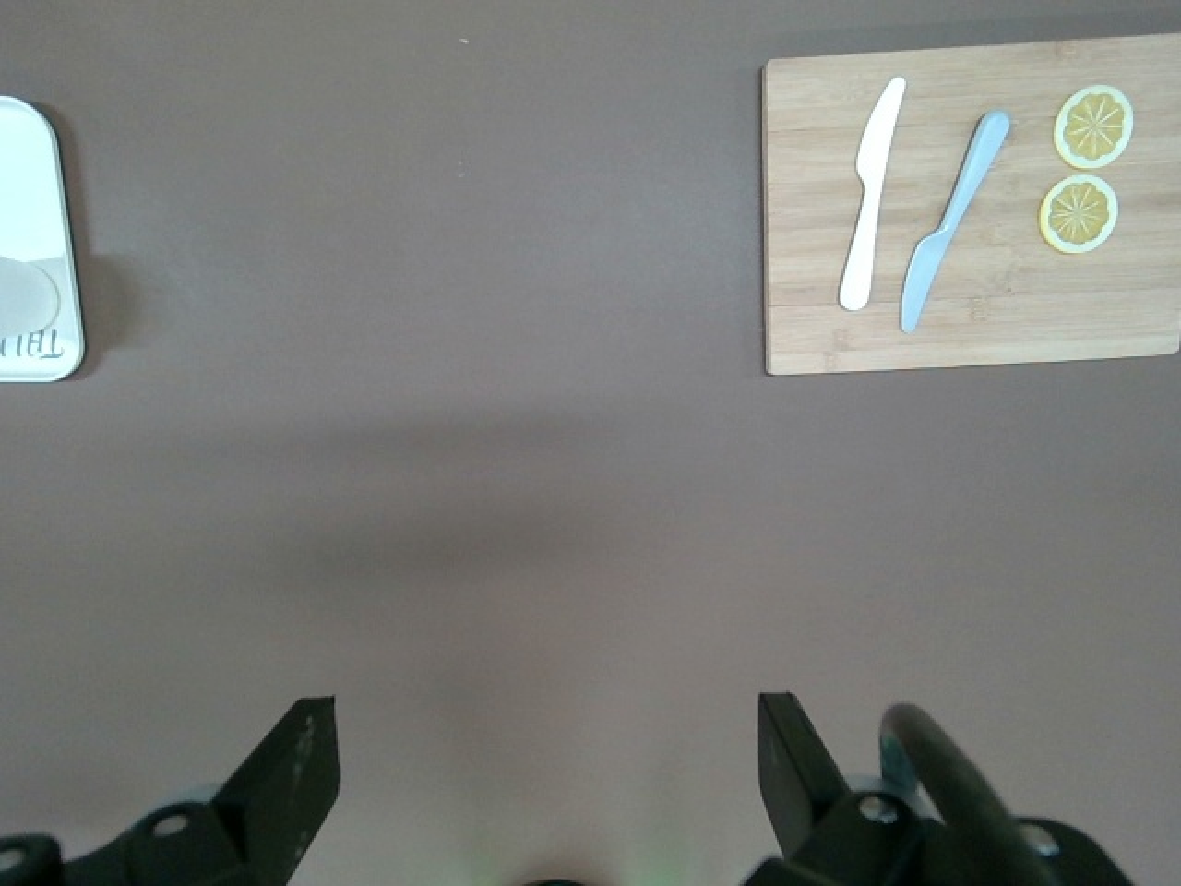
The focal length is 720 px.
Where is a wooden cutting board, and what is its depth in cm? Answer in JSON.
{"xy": [1010, 299], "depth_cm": 56.6}
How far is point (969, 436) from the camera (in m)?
0.595
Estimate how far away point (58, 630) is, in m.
0.639
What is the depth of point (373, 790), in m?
0.665
